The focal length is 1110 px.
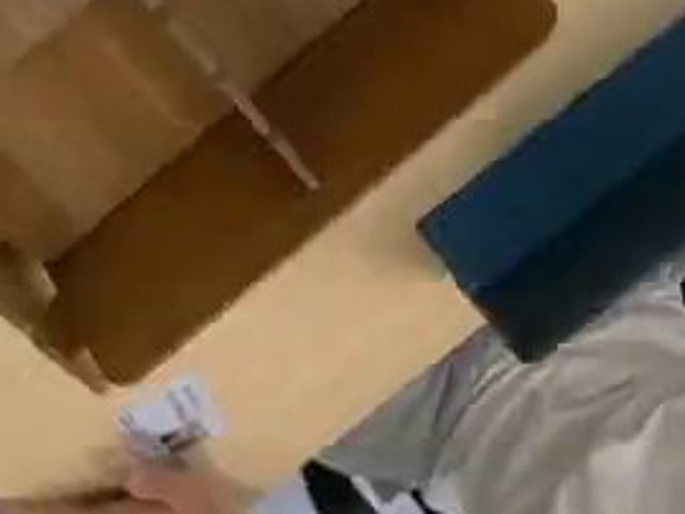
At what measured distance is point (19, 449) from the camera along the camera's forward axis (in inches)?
24.16

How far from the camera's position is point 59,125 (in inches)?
14.73

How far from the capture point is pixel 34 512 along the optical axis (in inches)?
26.31

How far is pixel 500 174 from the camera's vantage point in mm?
638

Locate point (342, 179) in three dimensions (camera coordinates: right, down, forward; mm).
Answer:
(0, -25, 364)

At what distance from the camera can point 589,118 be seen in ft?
2.11

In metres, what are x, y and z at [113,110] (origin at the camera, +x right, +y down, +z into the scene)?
(-0.076, -0.048, 0.378)

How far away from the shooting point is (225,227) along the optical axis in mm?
375

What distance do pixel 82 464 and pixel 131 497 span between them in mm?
67

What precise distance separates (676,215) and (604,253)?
0.141 feet

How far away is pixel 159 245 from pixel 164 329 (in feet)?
0.10

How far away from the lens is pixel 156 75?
0.38 meters

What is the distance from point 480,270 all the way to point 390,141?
0.29 m

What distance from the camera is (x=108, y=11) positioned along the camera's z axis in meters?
0.36

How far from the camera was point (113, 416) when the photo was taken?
634mm

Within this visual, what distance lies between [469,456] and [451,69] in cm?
73.9

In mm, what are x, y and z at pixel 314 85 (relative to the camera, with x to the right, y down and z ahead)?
(-9, -57, 383)
